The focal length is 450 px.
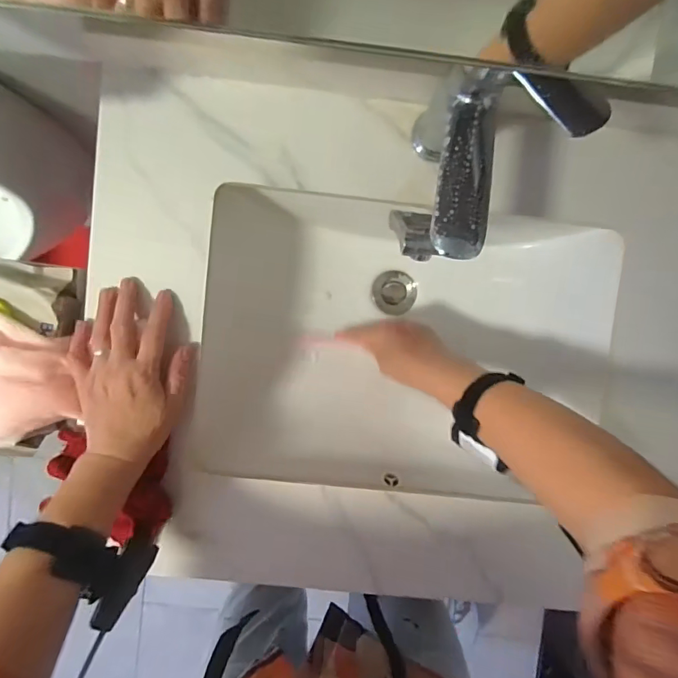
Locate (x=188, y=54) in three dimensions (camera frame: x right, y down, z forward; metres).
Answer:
(-0.146, -0.274, 0.431)

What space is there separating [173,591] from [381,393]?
456mm

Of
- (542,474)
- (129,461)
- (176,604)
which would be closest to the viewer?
(542,474)

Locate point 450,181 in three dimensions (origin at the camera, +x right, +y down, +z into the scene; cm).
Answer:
(8.2, -11.5, 32.7)

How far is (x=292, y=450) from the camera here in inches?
23.69

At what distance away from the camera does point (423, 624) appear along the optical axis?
0.553 meters

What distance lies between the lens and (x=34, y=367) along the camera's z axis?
410 millimetres

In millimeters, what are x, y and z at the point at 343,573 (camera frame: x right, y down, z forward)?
(5, 260, 495)

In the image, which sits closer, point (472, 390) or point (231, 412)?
point (472, 390)

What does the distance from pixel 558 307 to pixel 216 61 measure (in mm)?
460

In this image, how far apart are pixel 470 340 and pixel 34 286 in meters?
0.520

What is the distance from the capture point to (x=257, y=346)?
0.599 m

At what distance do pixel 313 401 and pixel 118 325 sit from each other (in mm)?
269

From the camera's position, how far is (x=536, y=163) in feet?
1.489

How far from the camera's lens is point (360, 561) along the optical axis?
490 mm

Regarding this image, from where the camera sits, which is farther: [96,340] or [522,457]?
[96,340]

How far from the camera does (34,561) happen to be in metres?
0.326

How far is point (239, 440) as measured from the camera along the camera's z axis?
0.588m

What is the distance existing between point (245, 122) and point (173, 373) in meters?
0.260

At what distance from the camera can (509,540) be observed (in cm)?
49.9

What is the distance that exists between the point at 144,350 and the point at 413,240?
0.267 m

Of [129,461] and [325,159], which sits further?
[325,159]

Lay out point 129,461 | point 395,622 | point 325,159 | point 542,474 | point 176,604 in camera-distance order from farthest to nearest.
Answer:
point 176,604 > point 395,622 > point 325,159 > point 129,461 > point 542,474
